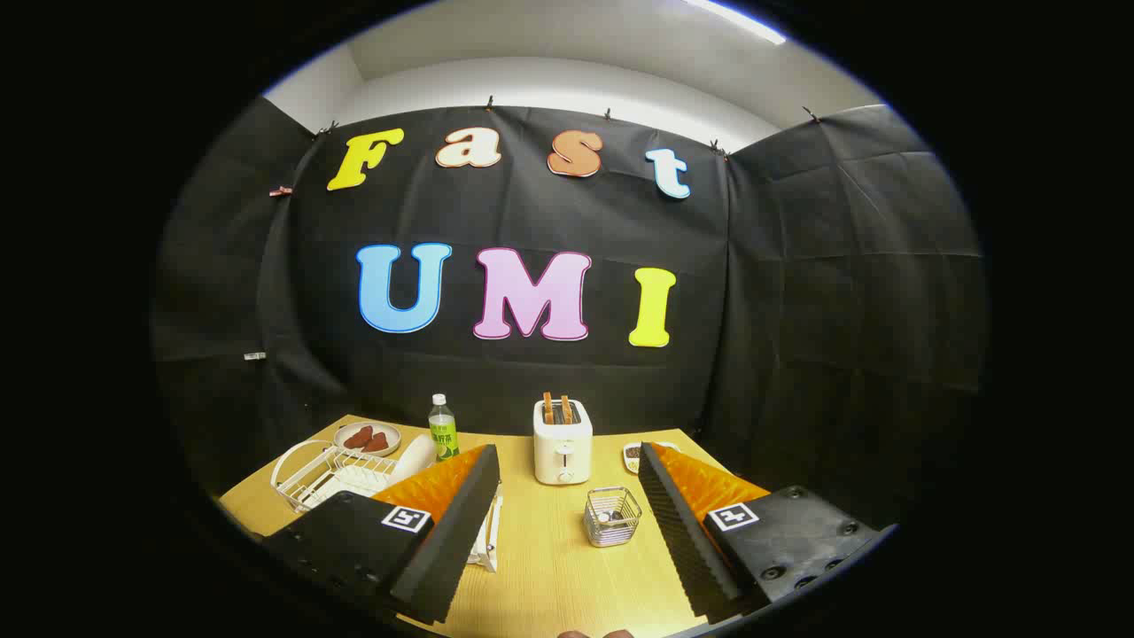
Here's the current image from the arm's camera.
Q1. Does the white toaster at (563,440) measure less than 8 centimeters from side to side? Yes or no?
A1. no

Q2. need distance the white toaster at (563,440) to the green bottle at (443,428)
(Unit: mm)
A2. ~259 millimeters

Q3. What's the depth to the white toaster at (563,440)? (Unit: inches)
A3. ~20.5 inches

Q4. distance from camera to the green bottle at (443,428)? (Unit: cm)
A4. ~54.4 centimeters

